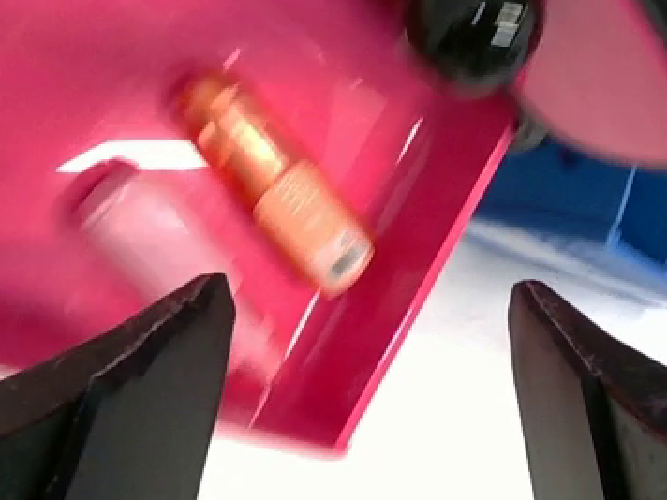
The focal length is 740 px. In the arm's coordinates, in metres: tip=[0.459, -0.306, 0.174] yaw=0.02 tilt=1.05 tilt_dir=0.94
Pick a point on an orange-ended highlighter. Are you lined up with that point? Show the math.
Orange-ended highlighter: at (293, 205)
Where the gripper would land if it went straight down: (176, 249)
Gap right in the picture ≈ 0.035 m
Gap up in the picture ≈ 0.010 m
Picture right, in the arm's axes = (cos(yaw), sin(yaw)) = (cos(0.02), sin(0.02)) = (1.000, 0.020)
Picture up, in the arm's axes = (-sin(yaw), cos(yaw)) = (-0.020, 1.000)
Move = gap right × picture right + gap up × picture up = 0.035 × (1.000, 0.020) + 0.010 × (-0.020, 1.000) = (0.035, 0.011) m
Target = tip + move = (0.459, -0.306) + (0.035, 0.011) = (0.494, -0.295) m
Distance to move = √(0.035² + 0.011²) = 0.037 m
Lined up (within 0.02 m)? 0.037 ≥ 0.02, so no
